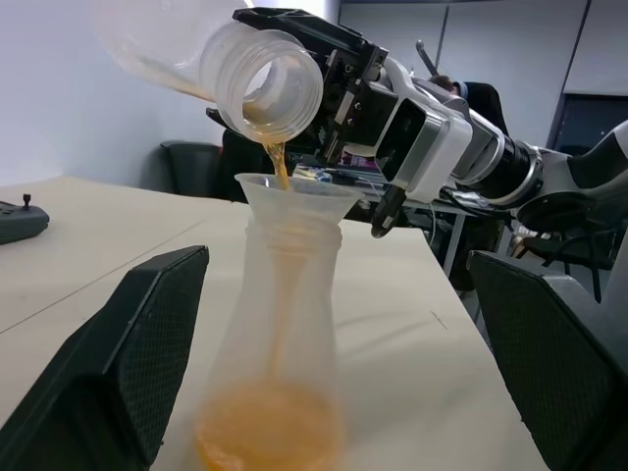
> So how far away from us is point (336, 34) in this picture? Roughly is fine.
~18 centimetres
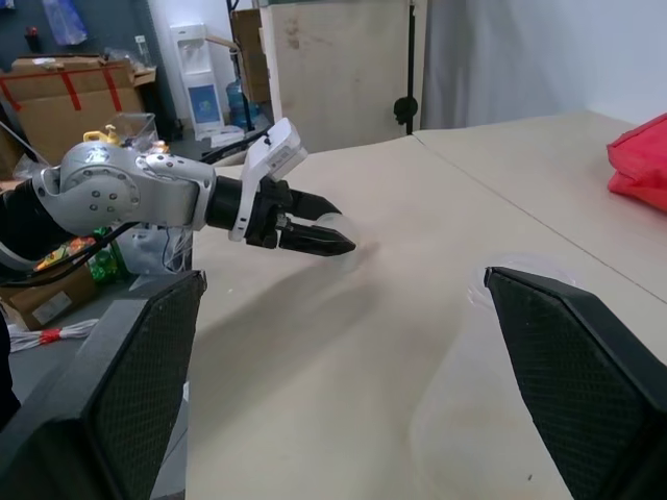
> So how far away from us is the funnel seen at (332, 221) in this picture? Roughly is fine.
~46 centimetres
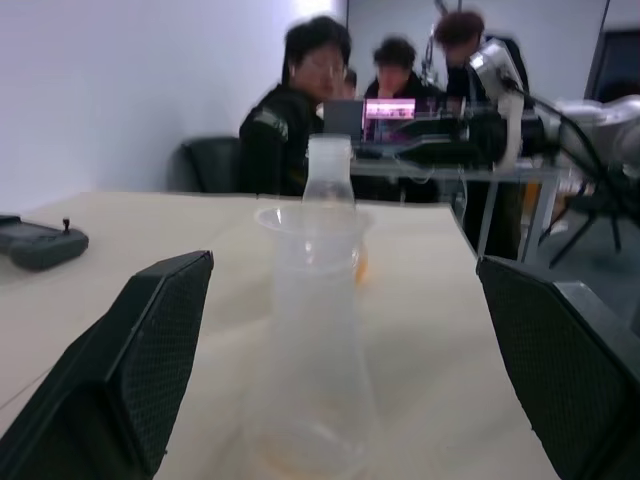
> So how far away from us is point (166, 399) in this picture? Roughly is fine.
~7 centimetres
